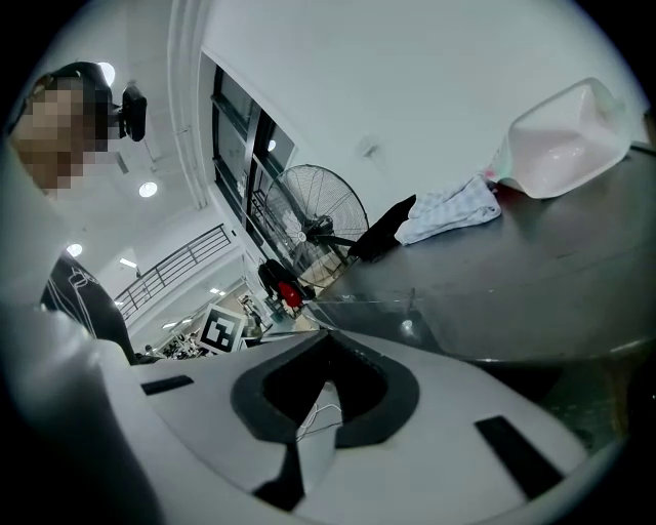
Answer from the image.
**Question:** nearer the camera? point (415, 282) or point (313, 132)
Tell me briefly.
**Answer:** Pretty sure it's point (415, 282).

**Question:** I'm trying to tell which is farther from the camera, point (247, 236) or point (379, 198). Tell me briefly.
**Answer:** The more distant is point (247, 236).

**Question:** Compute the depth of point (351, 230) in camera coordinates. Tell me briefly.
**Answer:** I'd estimate 32 inches.

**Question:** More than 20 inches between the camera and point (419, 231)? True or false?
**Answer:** False.

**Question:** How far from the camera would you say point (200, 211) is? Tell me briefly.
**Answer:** 170 inches or so.

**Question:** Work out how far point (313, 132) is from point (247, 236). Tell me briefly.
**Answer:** It's about 155 inches.

